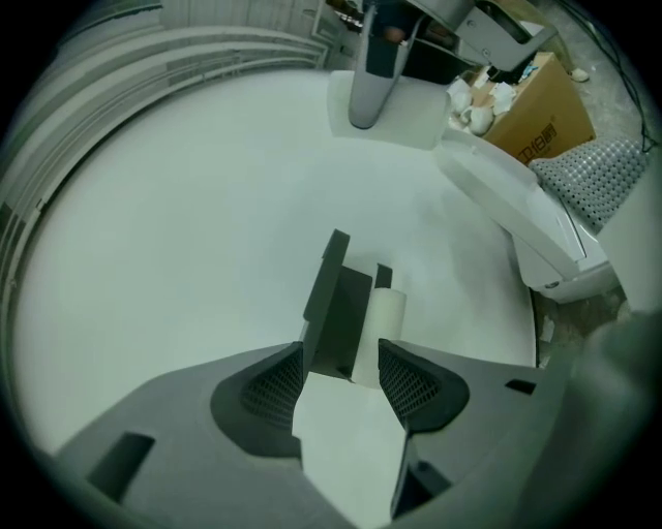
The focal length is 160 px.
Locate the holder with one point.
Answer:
(336, 305)

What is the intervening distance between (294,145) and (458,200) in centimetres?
56.3

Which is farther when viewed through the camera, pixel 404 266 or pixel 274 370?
pixel 404 266

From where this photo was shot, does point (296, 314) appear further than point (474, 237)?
No

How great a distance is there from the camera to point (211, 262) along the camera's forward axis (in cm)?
20.3

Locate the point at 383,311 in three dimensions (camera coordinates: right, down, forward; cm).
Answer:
(5.3, 5.2, 15.9)

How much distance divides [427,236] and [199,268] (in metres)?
0.47

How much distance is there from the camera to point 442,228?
0.38m

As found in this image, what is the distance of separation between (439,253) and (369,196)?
0.715 feet

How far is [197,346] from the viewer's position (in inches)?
6.12

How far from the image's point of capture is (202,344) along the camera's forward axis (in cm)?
15.9

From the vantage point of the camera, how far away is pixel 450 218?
1.309 ft

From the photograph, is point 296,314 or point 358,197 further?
point 358,197

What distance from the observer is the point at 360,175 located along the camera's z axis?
37.5 centimetres

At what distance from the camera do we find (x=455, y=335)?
26.1cm

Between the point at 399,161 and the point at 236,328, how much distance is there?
624 millimetres

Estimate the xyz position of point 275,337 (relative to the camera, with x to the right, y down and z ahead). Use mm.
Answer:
(-78, 100, 192)

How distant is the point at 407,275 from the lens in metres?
0.29
